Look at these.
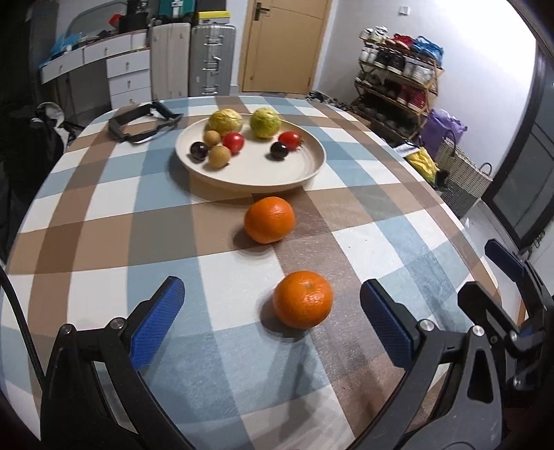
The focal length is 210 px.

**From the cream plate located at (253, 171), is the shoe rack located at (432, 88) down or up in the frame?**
Up.

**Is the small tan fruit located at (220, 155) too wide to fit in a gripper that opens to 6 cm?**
Nope.

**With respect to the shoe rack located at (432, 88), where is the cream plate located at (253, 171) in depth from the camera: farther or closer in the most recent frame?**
Closer.

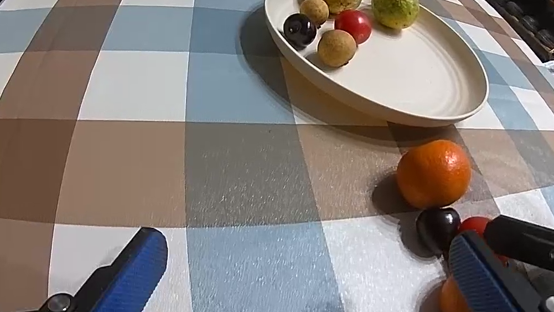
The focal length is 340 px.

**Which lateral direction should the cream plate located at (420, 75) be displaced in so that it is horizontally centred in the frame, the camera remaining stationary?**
Left.

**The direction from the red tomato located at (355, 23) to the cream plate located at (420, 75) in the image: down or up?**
Down.

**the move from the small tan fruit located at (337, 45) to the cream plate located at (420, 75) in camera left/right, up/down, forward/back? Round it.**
Right 9 cm, then down 1 cm, then forward 5 cm.

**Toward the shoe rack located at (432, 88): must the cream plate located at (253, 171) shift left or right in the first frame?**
Right.

